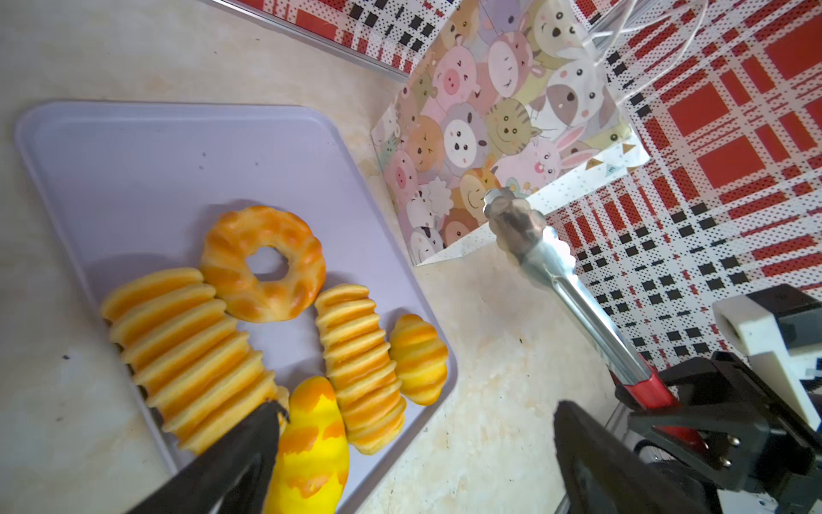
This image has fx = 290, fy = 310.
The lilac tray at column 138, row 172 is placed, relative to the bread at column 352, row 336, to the left in this shot.
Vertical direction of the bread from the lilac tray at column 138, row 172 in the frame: down
